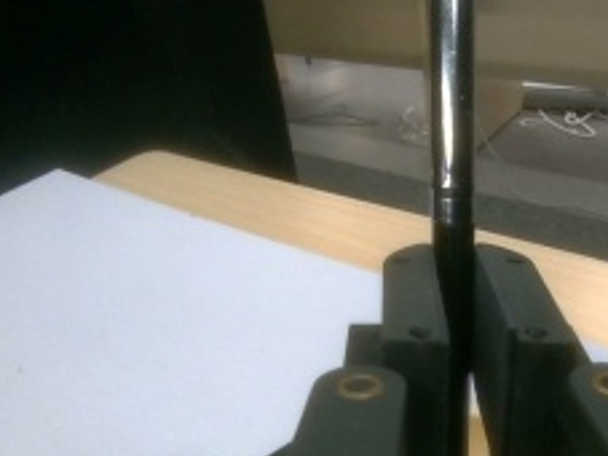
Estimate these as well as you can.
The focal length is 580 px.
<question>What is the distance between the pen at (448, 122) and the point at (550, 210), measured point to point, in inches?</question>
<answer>63.4</answer>
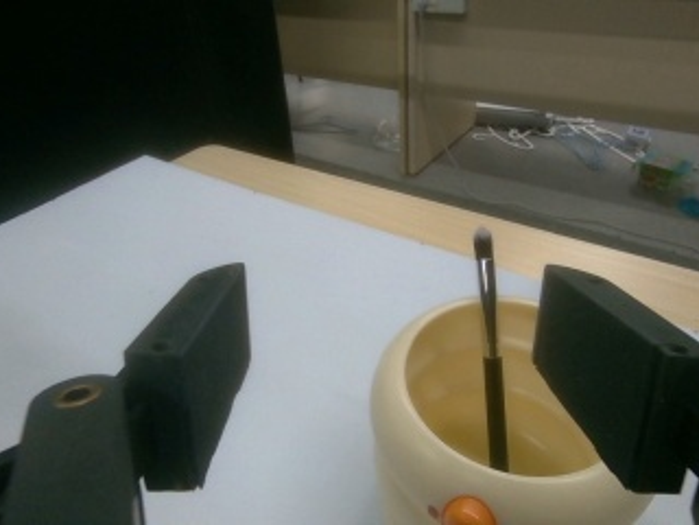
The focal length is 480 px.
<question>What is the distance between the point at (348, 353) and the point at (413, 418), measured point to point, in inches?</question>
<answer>6.2</answer>
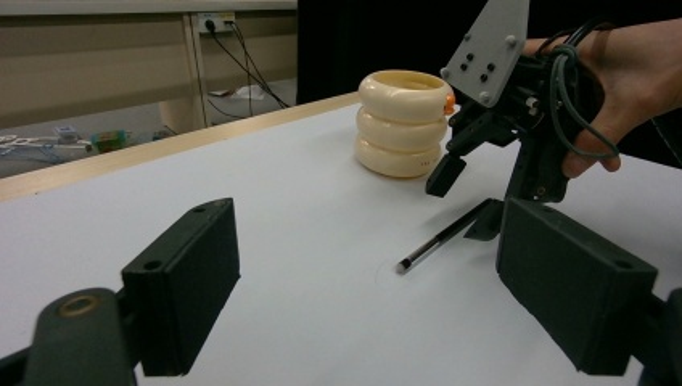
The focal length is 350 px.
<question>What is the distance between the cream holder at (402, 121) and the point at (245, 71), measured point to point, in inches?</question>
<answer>61.7</answer>
